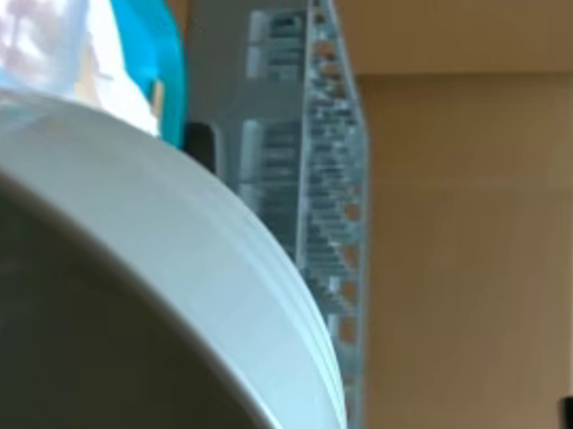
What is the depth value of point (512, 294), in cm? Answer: 109.6
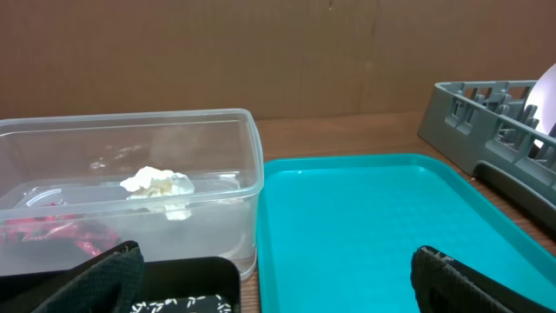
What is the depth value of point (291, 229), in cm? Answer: 33.5
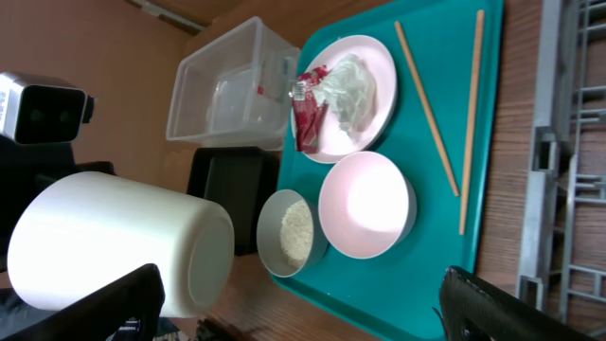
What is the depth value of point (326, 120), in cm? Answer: 46.3
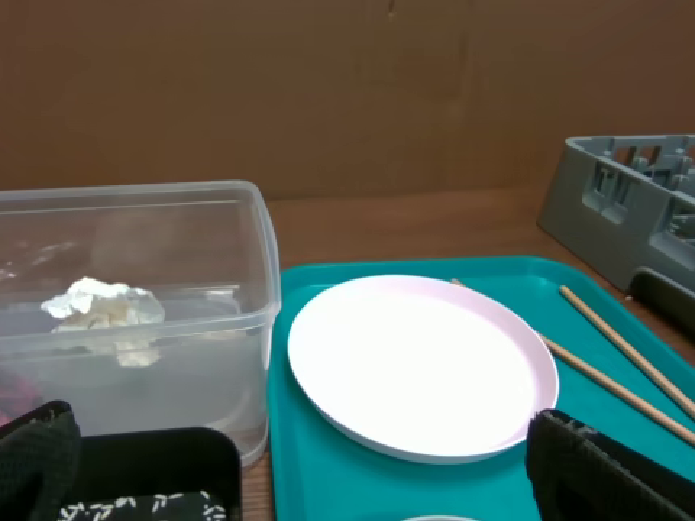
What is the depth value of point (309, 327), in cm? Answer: 35.7
